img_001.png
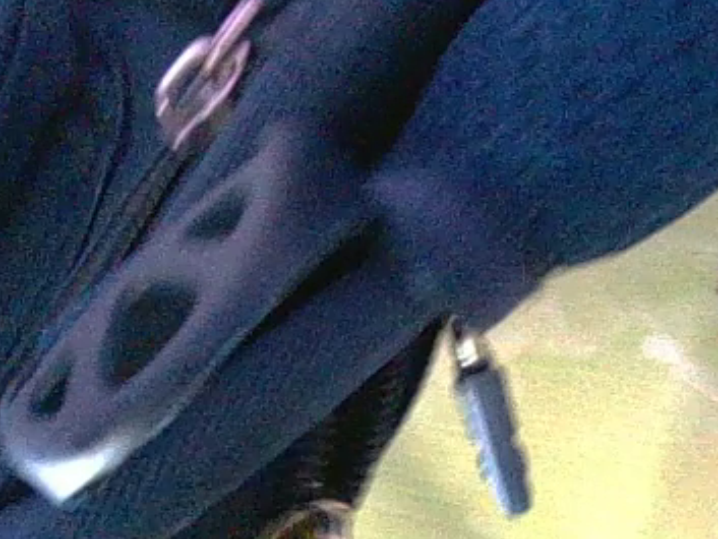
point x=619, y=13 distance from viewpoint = 8.4 cm
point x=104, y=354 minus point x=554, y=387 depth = -8.7 cm
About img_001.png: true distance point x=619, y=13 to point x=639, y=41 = 0.4 cm
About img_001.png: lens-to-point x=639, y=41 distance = 8.4 cm
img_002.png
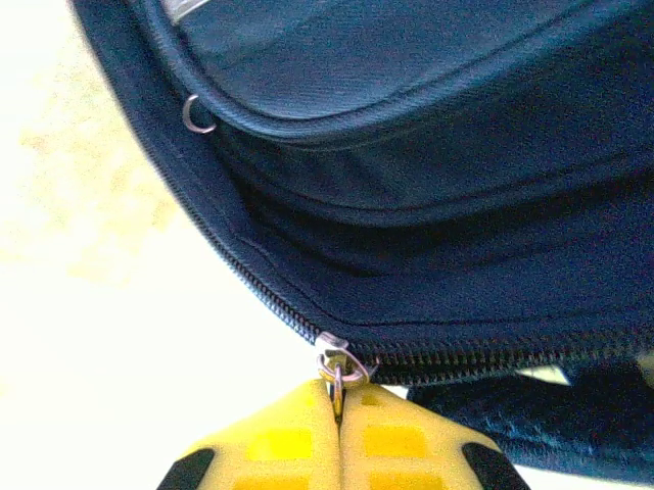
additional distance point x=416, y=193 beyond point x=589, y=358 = 3.9 cm
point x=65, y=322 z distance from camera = 23.8 cm
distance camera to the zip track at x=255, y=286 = 12.1 cm
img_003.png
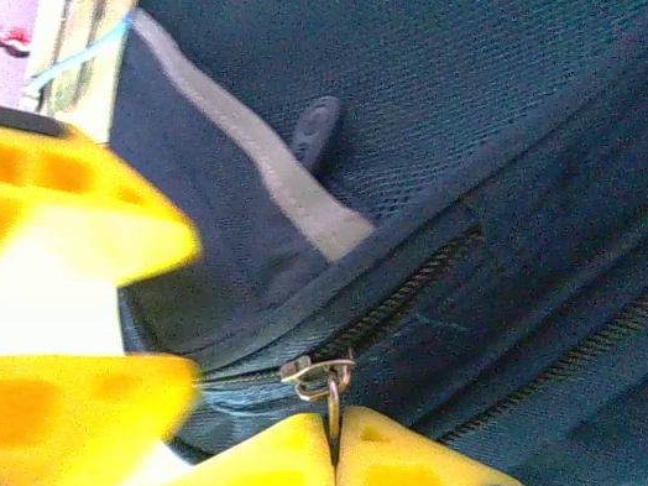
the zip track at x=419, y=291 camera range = 10.4 cm
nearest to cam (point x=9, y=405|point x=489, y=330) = Point x=9, y=405
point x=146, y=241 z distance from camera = 11.2 cm
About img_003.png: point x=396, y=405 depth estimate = 11.3 cm
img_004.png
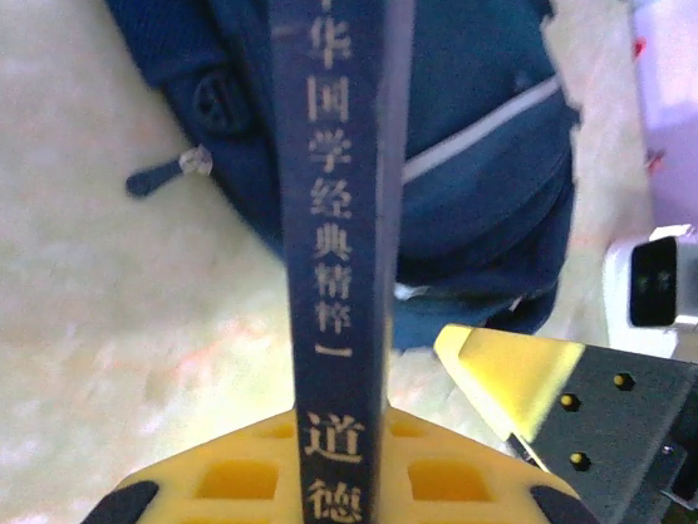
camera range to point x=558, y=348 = 15.9 cm
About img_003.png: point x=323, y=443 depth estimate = 7.7 cm
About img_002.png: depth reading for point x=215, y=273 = 19.8 cm
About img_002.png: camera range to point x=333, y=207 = 14.4 cm
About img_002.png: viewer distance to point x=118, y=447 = 21.9 cm
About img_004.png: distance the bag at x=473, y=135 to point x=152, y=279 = 21.9 cm
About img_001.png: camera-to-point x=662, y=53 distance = 8.3 cm
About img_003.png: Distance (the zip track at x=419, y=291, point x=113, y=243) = 7.0 cm
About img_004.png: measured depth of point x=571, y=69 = 56.7 cm
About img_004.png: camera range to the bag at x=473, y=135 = 32.6 cm
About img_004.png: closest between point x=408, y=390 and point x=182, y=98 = Point x=182, y=98
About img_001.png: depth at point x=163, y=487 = 7.6 cm
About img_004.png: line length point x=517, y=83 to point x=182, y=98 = 24.4 cm
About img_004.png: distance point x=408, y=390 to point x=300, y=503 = 30.4 cm
